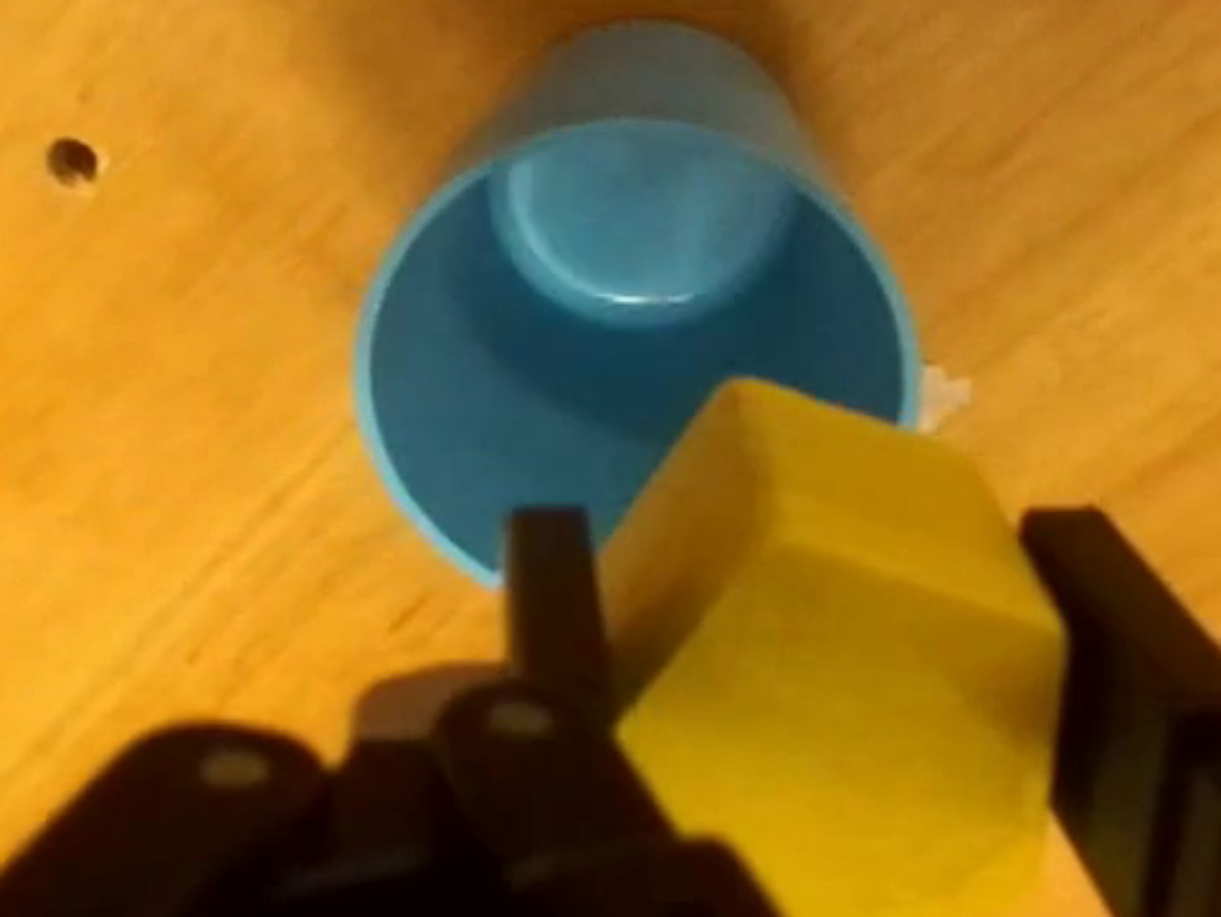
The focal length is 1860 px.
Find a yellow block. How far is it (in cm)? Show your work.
Position in the image: (834, 619)
Edges: (649, 484), (1039, 837)
Size in the image = sqrt((1039 - 649)^2 + (837 - 484)^2) = 526 px
True size ≈ 4.6 cm
Depth = focal length * true size / size in the image = 1860 * 4.6 / 526 = 16.3 cm
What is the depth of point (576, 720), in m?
0.125
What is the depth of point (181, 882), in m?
0.105
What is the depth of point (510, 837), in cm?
11.0
